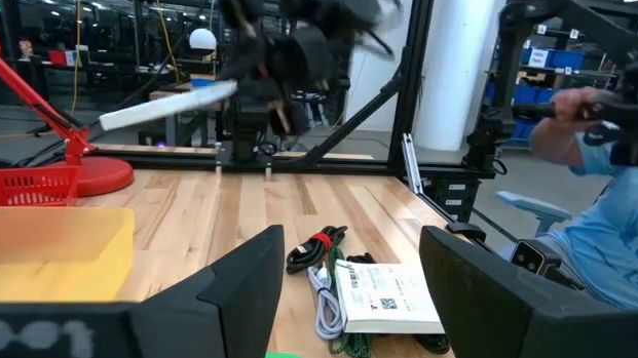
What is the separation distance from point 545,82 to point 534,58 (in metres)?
0.341

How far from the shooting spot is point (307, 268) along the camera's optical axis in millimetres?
405

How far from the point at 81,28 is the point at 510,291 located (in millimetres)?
4649

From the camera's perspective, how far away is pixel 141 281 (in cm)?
37.0

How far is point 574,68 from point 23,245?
17.611ft

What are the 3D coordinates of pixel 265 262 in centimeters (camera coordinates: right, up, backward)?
(-1.4, -2.1, -8.5)

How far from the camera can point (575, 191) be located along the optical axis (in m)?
3.415

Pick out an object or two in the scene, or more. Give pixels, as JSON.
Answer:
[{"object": "person", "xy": [609, 210]}]

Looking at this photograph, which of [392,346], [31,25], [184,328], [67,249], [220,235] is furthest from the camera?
[31,25]

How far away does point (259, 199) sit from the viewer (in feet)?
2.023

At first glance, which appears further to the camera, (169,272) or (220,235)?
(220,235)

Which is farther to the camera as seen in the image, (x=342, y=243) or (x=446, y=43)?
(x=446, y=43)

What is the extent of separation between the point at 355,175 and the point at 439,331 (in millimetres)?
534

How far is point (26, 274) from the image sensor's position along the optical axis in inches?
14.24

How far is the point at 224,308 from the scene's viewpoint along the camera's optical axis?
61 mm

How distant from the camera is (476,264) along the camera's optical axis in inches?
2.95

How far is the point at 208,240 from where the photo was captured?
1.530 feet

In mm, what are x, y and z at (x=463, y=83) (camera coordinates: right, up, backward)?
(1669, 1101, -3806)
